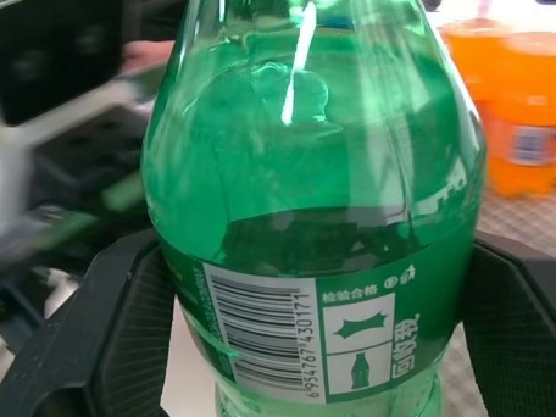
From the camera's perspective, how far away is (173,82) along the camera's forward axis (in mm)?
77

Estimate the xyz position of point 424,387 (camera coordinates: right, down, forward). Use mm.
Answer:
(28, 34, 92)

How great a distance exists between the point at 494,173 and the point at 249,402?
0.348 m

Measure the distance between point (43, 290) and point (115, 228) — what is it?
0.083ft

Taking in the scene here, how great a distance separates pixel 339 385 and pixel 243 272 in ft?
0.089

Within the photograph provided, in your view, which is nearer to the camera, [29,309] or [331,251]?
[331,251]

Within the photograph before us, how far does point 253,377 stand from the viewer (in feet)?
0.270

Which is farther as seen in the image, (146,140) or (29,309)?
(29,309)

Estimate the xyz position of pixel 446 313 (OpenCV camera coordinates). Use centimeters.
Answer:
(2.8, 1.7, 8.0)

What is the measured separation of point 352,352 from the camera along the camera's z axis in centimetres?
7.4

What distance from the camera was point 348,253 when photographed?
6.5 centimetres

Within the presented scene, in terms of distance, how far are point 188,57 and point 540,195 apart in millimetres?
373

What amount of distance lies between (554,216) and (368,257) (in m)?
0.353

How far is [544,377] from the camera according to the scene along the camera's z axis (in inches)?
2.53

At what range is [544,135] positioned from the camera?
345 mm

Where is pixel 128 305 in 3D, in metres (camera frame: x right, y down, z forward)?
(-0.022, 0.014, 0.069)

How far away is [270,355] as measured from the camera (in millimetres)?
76

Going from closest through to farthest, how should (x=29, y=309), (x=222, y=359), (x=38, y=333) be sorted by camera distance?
(x=38, y=333), (x=222, y=359), (x=29, y=309)

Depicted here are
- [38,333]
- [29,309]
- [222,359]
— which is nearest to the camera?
[38,333]

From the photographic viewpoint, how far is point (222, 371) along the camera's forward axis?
3.46 inches

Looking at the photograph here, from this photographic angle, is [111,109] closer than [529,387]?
No

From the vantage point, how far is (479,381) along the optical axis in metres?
0.083

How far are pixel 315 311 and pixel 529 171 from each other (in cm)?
35.1
